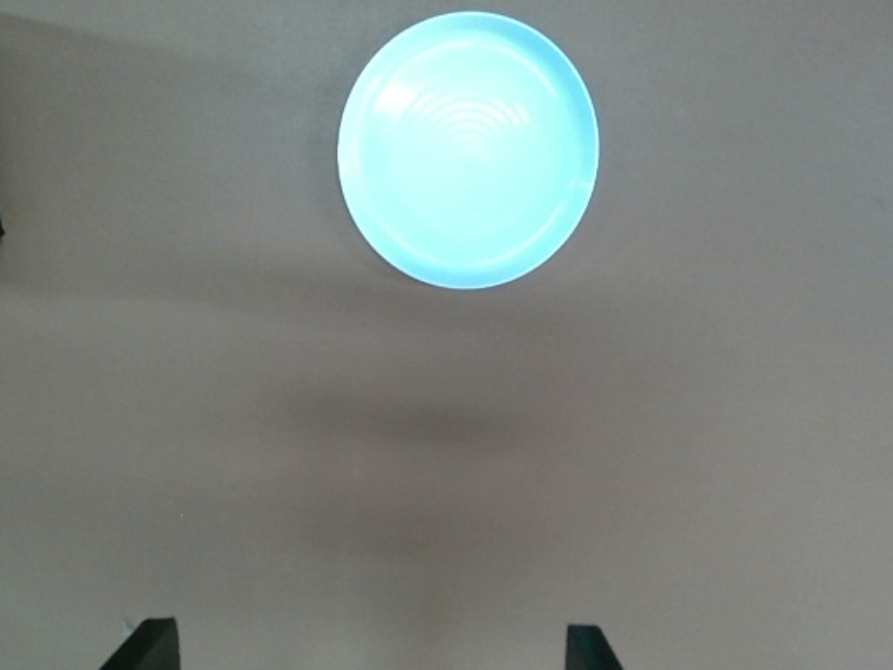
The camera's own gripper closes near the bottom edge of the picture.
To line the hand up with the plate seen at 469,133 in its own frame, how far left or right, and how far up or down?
4.9 centimeters to the right, then 21.5 centimeters up
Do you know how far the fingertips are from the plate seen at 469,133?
40.6 centimeters
